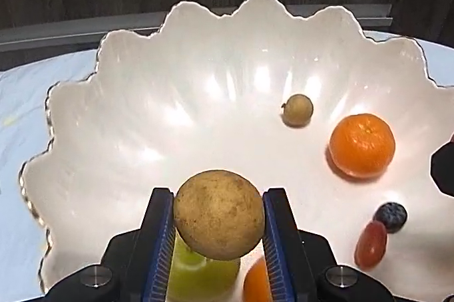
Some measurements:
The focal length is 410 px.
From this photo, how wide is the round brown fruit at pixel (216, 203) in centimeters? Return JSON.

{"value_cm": 2.5}

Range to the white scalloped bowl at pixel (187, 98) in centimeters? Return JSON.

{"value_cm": 30.7}

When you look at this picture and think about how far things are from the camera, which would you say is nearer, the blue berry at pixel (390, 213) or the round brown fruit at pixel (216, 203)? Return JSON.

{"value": "round brown fruit"}

